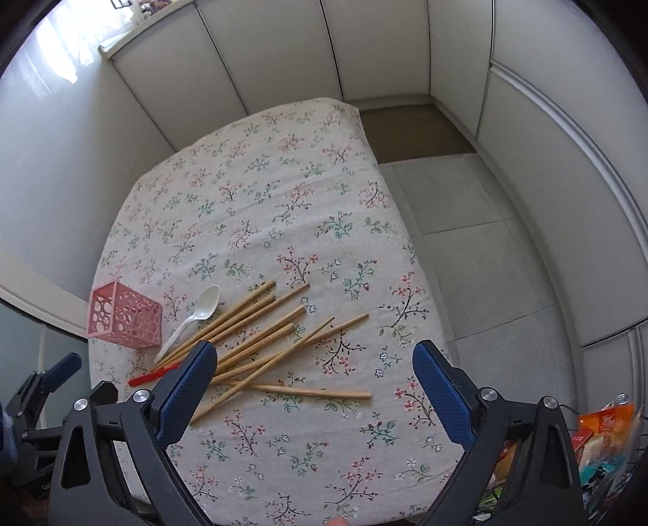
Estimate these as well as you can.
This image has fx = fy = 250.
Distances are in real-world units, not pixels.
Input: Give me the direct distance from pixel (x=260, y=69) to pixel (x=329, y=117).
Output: approx. 0.567 metres
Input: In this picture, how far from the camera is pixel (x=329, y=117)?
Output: approx. 0.438 metres
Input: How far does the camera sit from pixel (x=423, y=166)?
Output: approx. 0.747 metres
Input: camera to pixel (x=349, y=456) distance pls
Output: approx. 0.210 metres
